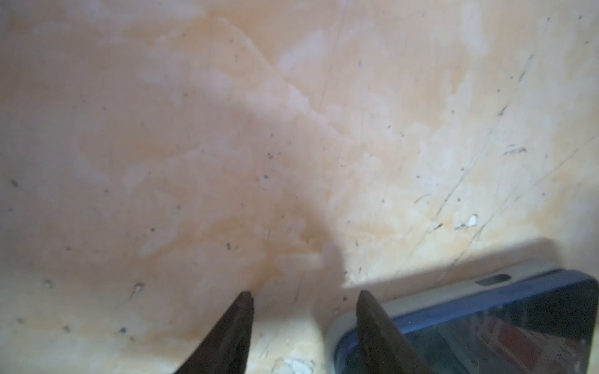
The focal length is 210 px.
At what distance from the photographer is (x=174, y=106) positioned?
0.085m

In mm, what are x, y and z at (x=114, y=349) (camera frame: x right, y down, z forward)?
(-80, 65, 89)

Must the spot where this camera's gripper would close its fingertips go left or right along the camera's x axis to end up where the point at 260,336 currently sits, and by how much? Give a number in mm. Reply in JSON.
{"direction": "left", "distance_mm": 20}

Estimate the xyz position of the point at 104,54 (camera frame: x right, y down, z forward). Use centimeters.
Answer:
(-7.5, -4.6, 7.9)

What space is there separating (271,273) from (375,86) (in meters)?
0.096

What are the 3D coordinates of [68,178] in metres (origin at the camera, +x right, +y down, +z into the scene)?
(-0.090, -0.002, 0.080)

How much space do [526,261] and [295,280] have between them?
0.467 ft

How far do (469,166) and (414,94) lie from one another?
48 mm

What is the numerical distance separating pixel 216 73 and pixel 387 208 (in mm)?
97

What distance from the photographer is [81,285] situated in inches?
3.34

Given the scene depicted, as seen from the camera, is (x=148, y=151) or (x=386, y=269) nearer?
(x=148, y=151)

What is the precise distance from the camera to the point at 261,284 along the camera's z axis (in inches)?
3.89

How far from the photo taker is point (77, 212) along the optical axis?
82 millimetres

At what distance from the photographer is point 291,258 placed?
0.100 metres

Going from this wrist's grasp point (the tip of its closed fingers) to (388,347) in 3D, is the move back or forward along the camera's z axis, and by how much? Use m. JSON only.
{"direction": "back", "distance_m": 0.030}

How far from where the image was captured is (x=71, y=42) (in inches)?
3.01

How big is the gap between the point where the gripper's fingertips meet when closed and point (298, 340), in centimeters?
2.4

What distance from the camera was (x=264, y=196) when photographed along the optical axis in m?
0.095

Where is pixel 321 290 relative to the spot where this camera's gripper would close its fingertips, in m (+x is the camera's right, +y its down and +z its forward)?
(0.010, -0.002, 0.011)

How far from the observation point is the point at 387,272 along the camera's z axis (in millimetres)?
111

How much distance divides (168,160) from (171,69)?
0.034 meters

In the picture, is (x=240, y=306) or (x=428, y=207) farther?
(x=428, y=207)

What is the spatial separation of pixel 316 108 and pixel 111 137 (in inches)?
3.26

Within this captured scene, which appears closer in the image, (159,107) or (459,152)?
(159,107)

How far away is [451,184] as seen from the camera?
0.113m
